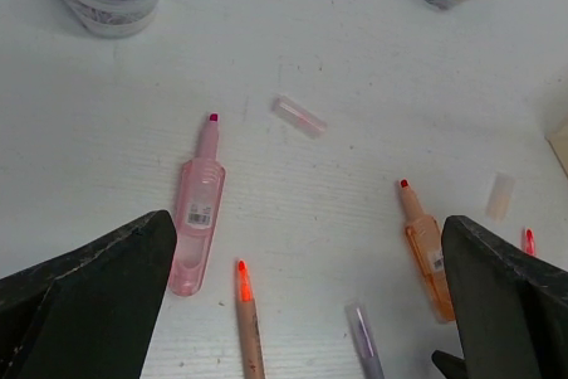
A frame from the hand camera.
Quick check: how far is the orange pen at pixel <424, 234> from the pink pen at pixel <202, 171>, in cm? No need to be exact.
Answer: 18 centimetres
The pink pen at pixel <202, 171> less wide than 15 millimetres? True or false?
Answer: false
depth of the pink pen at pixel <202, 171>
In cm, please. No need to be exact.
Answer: 31 centimetres
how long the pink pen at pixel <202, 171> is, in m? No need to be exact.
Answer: 0.12 metres
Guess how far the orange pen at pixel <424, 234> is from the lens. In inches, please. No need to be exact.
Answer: 15 inches
